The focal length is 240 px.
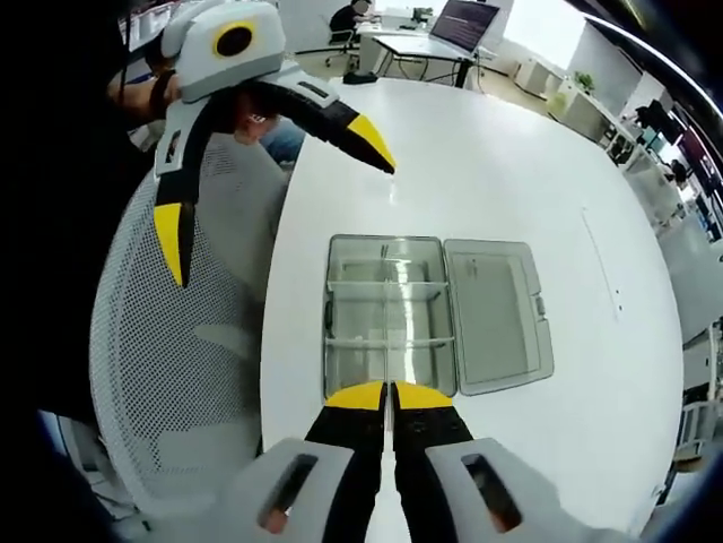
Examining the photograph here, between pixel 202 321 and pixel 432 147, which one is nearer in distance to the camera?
pixel 202 321

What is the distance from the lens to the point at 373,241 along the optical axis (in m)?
0.249

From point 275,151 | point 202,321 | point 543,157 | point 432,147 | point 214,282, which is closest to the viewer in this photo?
point 202,321

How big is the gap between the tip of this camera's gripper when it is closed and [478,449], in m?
0.079

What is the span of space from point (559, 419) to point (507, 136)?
599 mm

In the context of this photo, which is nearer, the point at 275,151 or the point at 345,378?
the point at 345,378

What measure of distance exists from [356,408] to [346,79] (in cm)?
74.4

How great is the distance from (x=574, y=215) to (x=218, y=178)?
61.1 centimetres

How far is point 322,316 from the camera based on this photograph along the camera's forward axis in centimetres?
25.4

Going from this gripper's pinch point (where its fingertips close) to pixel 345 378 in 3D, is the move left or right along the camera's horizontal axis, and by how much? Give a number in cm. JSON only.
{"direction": "left", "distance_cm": 4.7}

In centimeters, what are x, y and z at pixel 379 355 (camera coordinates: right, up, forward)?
(-0.1, -8.3, 23.9)

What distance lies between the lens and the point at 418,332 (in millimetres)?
252

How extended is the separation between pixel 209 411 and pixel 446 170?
18.48 inches

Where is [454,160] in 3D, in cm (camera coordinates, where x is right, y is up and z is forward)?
(13.5, 20.9, 38.2)

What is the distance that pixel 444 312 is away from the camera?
0.232 m

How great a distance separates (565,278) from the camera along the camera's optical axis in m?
0.299

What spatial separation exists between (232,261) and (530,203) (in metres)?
0.474

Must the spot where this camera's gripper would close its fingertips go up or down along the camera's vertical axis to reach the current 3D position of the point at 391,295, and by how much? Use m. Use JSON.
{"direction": "up", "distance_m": 0.033}

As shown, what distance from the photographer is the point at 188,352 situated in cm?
16.2

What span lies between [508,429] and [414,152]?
0.444m

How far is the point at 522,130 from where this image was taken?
491 millimetres

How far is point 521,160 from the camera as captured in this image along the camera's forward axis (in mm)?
417

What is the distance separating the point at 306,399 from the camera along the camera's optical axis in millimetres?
215

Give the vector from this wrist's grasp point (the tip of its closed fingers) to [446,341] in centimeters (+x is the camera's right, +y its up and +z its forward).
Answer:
(4.9, -0.4, 7.7)

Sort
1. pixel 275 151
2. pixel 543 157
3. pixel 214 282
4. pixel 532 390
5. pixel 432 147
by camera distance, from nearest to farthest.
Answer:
pixel 214 282 → pixel 532 390 → pixel 432 147 → pixel 543 157 → pixel 275 151

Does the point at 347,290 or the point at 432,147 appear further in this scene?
the point at 432,147

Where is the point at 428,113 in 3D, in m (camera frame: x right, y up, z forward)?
(0.113, 0.375, 0.454)
